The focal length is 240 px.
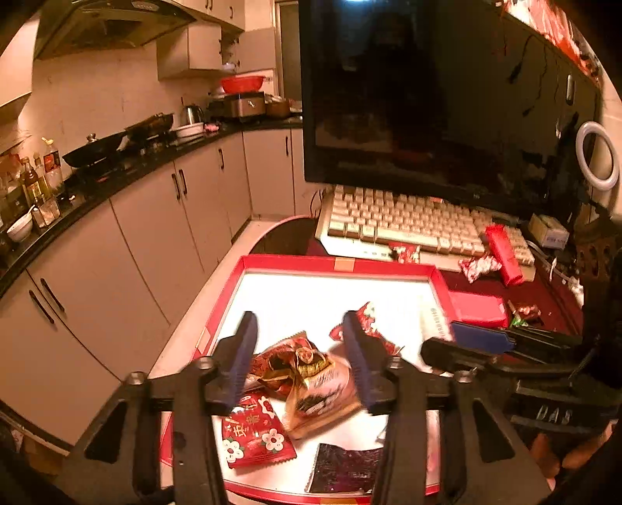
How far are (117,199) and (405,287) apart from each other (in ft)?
2.84

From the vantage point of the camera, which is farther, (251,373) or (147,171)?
(147,171)

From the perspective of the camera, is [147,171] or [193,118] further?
[193,118]

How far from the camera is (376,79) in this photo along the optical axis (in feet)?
0.96

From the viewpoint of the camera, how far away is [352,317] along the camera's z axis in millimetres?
112

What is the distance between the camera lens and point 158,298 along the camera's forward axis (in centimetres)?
89.4

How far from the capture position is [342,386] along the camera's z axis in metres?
0.15

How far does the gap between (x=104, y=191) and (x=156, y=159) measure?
0.946ft

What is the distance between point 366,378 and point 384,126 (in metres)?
0.40

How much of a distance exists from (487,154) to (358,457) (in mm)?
502

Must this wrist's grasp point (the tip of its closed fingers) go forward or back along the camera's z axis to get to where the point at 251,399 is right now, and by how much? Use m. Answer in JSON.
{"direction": "forward", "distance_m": 0.029}

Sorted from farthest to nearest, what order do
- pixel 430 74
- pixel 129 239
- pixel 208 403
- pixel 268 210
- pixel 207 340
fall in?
pixel 268 210
pixel 129 239
pixel 430 74
pixel 207 340
pixel 208 403

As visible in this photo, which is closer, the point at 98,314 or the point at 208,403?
the point at 208,403

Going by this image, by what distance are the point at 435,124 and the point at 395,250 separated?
23.9cm

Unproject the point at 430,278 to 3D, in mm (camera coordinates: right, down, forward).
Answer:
(172, 31, 282)

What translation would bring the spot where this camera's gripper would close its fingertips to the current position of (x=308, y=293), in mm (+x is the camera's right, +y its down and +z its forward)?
(11, 11, 150)

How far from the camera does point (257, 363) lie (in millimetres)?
169

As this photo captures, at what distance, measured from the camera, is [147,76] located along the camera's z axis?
0.97 m

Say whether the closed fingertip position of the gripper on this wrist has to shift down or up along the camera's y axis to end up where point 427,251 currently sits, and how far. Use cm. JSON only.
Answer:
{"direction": "up", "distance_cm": 4.1}

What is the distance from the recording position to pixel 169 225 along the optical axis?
93.5 centimetres

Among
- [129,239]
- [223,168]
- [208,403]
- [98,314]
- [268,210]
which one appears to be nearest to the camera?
[208,403]

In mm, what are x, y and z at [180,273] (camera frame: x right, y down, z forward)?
(-576, 89, 1049)

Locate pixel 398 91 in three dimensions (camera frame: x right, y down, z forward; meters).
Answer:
(0.160, -0.266, 0.299)

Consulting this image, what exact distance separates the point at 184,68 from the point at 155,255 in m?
1.21

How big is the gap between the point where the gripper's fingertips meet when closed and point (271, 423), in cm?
9.6

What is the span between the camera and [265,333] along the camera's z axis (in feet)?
0.78

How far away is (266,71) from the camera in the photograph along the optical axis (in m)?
1.56
